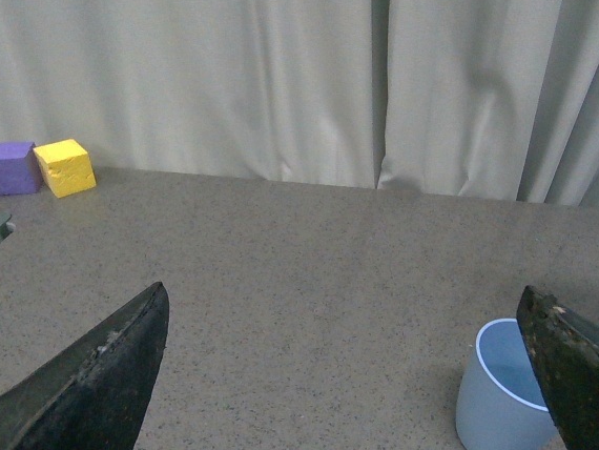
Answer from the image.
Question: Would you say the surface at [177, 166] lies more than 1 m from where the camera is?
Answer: No.

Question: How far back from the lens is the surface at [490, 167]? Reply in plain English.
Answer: Roughly 0.656 m.

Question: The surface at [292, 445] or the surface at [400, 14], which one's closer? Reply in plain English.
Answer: The surface at [292, 445], I think.

